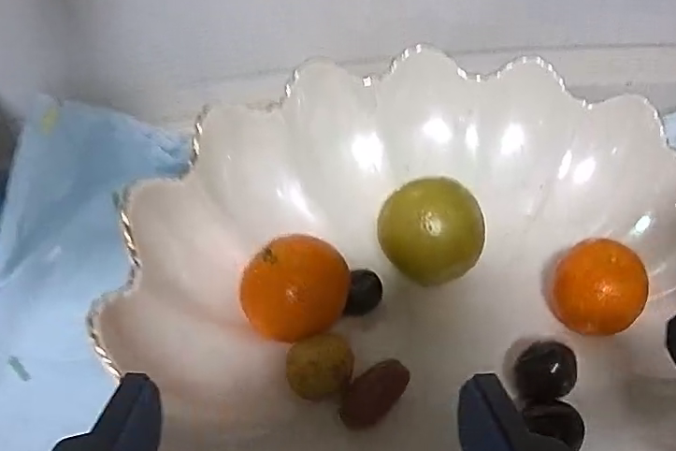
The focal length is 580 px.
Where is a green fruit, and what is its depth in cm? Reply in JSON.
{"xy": [433, 230], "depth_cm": 24.1}
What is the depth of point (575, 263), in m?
0.229
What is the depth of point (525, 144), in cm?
29.4
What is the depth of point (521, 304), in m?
0.255
